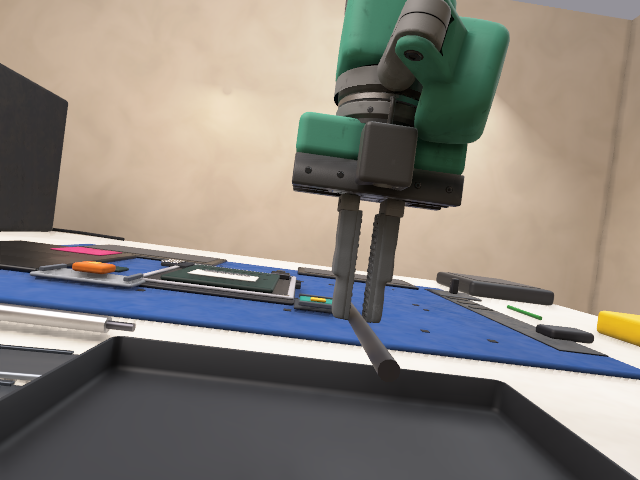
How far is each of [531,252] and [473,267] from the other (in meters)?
0.45

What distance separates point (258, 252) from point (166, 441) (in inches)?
102.92

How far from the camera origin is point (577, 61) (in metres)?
2.94

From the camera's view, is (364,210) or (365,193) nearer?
(365,193)

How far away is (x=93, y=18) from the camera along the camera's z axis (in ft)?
9.10

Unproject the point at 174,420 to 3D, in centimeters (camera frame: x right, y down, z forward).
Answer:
(-10.7, 13.3, 29.2)

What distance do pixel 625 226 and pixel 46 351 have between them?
133.48 inches

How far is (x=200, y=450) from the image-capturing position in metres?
0.26

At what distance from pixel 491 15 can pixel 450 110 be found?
3342 millimetres

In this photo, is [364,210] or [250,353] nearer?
[250,353]

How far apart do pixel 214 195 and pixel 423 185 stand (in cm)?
272.2

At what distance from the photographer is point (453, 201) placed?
0.26 meters

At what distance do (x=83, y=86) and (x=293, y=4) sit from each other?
1.60 m

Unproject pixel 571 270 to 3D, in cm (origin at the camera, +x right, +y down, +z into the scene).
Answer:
(188.8, 22.9, 296.5)

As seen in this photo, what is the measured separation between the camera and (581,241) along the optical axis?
296.5 cm

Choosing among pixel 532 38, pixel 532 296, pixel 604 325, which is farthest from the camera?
pixel 532 38

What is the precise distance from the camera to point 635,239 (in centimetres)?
266.8

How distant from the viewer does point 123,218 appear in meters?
2.81

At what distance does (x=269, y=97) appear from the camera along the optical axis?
9.317 feet

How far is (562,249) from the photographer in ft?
9.71

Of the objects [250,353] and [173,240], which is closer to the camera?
[250,353]

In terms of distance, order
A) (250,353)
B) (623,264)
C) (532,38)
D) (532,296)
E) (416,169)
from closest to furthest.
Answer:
(416,169) < (250,353) < (532,296) < (623,264) < (532,38)

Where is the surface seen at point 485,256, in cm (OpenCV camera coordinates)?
(122.9, 12.3, 293.2)
